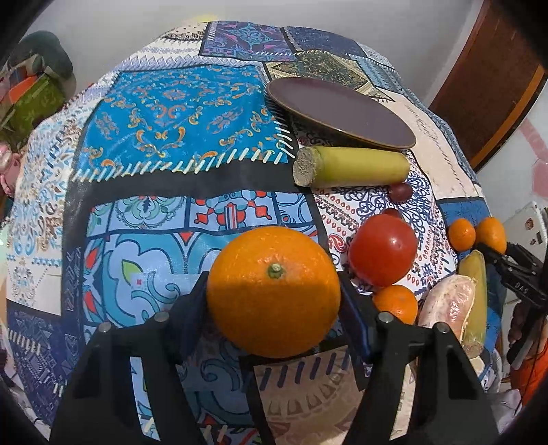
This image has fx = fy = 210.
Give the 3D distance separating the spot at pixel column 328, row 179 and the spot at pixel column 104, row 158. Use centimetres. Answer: 20.3 centimetres
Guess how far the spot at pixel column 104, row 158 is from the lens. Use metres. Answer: 0.144 metres
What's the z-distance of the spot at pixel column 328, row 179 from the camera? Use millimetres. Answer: 154 millimetres
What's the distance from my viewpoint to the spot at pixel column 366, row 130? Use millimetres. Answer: 219 millimetres
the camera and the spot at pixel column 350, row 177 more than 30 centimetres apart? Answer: No
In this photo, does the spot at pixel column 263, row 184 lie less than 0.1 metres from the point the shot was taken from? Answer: No
